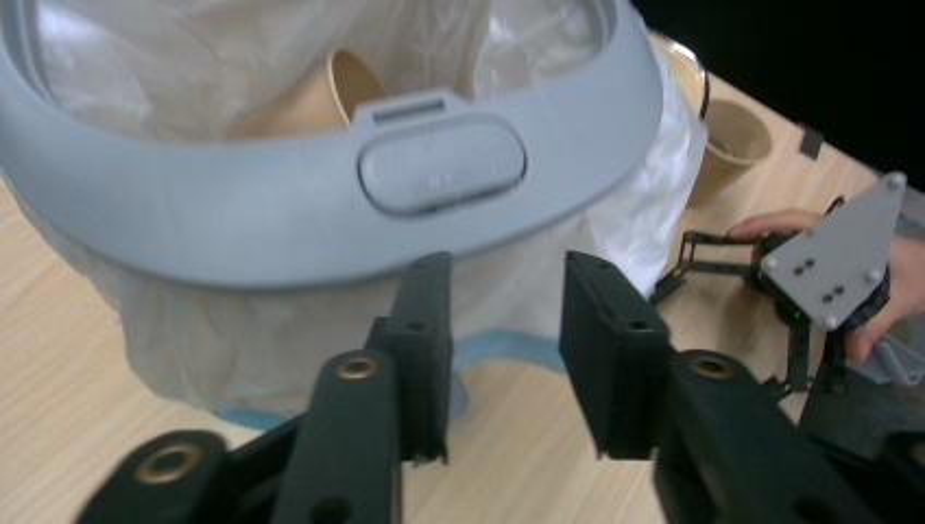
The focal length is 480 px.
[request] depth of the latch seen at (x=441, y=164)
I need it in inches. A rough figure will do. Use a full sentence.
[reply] The latch seen at (x=441, y=164) is at a depth of 5in.
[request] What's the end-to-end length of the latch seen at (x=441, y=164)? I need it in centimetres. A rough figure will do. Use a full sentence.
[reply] Tip to tip, the latch seen at (x=441, y=164) measures about 4cm.
